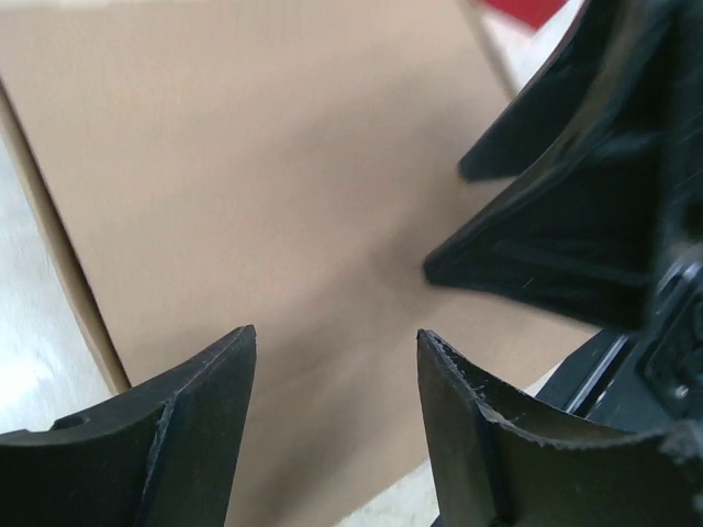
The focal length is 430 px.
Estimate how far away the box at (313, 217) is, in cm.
19.7
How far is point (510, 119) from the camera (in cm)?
19.9
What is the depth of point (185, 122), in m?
0.180
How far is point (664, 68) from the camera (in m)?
0.089
